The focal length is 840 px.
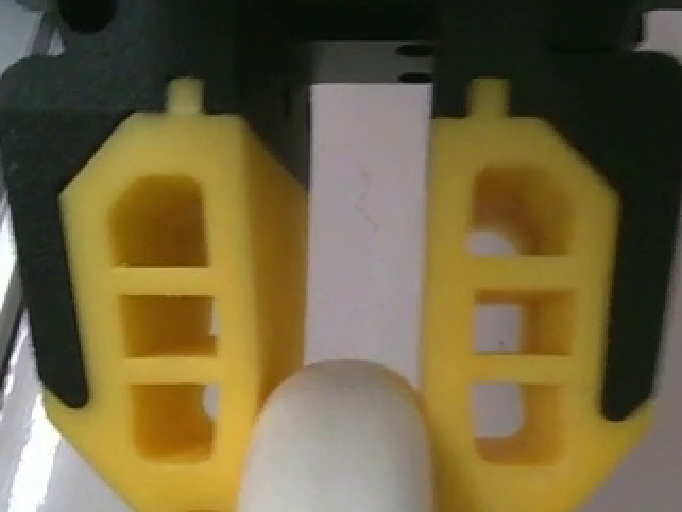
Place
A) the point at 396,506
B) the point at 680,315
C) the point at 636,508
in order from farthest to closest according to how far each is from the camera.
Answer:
the point at 680,315, the point at 636,508, the point at 396,506

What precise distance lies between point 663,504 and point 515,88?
8.76 inches

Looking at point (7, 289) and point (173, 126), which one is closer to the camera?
point (173, 126)

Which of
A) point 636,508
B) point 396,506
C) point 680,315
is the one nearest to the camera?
point 396,506

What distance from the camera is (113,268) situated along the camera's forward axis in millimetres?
87

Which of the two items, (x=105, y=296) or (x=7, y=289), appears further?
(x=7, y=289)

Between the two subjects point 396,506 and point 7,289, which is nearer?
point 396,506

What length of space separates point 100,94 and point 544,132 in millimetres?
44

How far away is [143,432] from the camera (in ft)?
0.306

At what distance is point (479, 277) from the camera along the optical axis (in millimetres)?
85

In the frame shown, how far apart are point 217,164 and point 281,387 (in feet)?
0.078

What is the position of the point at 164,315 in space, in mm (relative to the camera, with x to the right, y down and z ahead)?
(-20, 7, 93)

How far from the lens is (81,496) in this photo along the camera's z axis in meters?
0.257

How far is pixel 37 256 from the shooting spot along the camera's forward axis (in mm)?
88

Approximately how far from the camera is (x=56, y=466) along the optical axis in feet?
0.853

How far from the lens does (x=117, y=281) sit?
3.45 inches

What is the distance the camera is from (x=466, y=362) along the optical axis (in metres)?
0.087

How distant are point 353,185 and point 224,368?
210 mm

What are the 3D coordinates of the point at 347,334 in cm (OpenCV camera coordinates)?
(0.2, 2.6, 27.7)

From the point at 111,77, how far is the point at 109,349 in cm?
2.8

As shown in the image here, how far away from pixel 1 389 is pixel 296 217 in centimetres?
19.4

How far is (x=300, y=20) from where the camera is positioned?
0.117 metres

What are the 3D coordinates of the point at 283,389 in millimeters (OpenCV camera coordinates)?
(-6, 14, 86)
